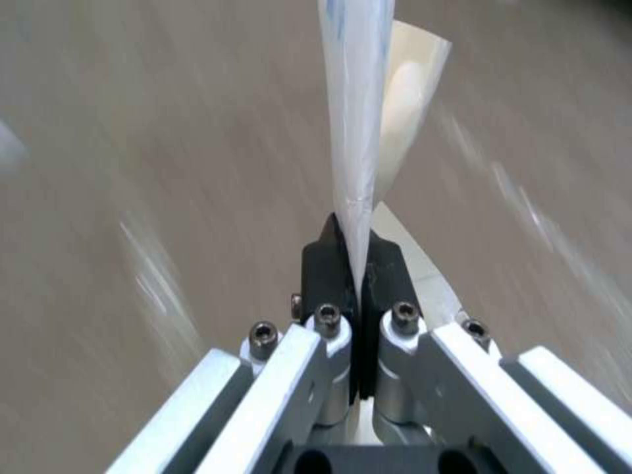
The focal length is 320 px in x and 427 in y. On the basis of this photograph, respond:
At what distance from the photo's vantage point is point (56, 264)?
395mm

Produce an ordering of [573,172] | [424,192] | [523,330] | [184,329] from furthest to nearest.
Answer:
[573,172] > [424,192] > [523,330] > [184,329]

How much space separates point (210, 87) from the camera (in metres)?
0.607

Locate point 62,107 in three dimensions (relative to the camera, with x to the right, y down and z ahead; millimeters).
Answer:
(-416, -159, 521)

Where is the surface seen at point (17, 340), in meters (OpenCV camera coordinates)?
(-0.326, 0.084, 0.347)

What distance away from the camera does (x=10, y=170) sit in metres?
0.448

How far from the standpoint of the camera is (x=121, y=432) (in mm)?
323

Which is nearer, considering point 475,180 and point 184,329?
point 184,329

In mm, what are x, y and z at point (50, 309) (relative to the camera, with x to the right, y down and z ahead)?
(-308, 63, 368)

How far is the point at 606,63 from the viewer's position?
0.951m

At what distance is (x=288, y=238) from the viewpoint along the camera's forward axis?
47.2cm

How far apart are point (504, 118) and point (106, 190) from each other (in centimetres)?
79.1

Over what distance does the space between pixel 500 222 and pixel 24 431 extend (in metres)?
0.676

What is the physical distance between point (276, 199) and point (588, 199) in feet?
2.018

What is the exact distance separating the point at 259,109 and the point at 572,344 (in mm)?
579

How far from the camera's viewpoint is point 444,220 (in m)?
0.541

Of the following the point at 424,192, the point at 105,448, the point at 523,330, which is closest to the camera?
the point at 105,448

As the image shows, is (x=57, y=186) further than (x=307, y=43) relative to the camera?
No

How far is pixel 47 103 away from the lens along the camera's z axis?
520 millimetres

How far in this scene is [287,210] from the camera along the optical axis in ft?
1.631

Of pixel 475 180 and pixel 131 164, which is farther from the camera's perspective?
pixel 475 180

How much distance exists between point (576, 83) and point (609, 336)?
626 millimetres

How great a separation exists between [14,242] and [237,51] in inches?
18.26
